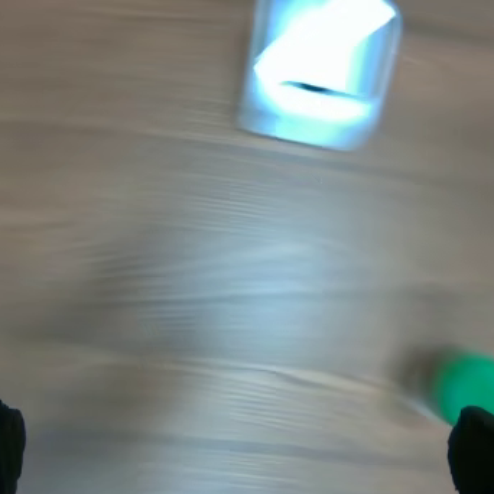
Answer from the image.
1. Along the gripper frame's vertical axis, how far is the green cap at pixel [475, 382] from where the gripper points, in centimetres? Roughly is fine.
You'd move 19 centimetres down.
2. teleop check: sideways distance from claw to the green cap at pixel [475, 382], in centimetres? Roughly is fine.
Just about 20 centimetres right.
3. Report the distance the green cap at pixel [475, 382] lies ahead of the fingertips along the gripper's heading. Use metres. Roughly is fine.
It's 0.23 metres.
